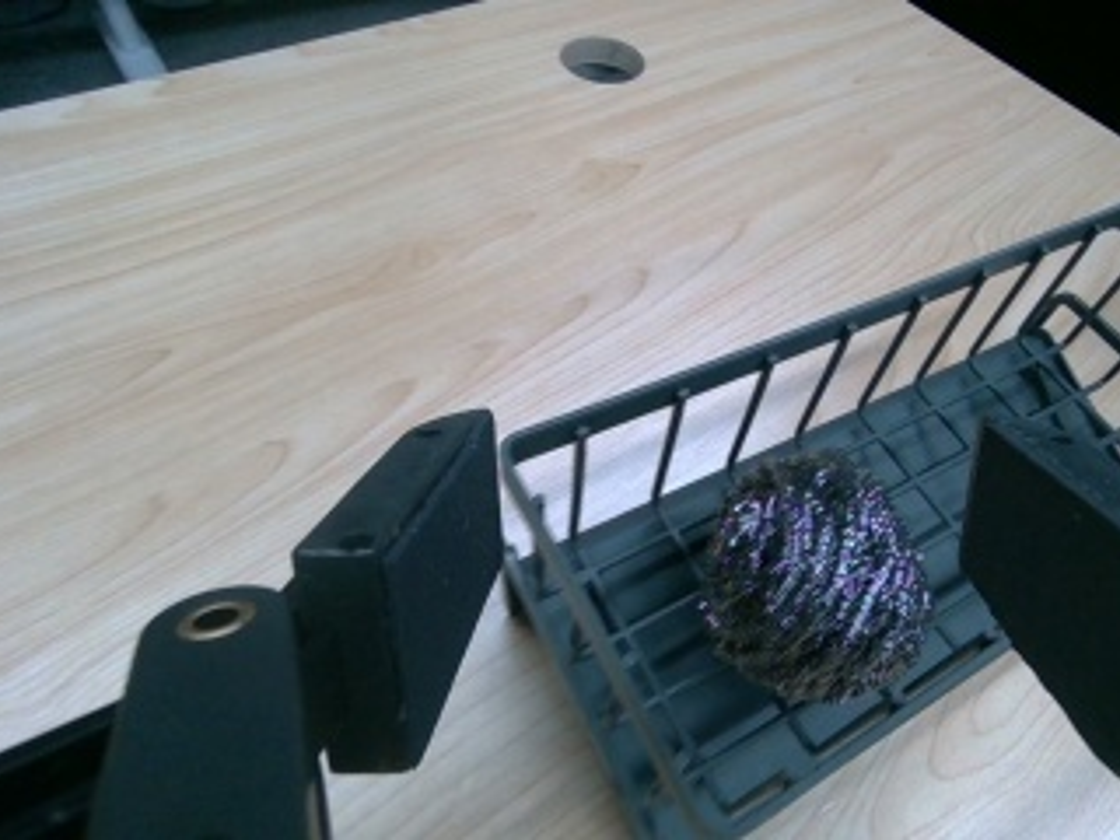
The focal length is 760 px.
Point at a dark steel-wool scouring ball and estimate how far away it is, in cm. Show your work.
Pixel: (817, 607)
Endpoints: (805, 458), (825, 698)
Size in the image = √((825 − 805)² + (698 − 458)²) = 241 px
Real size ≈ 5.5 cm
Distance from the camera = focal length × real size ÷ size in the image = 760 × 5.5 ÷ 241 = 17.3 cm
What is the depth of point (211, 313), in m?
0.299
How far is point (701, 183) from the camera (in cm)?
39.0
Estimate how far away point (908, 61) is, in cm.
49.1
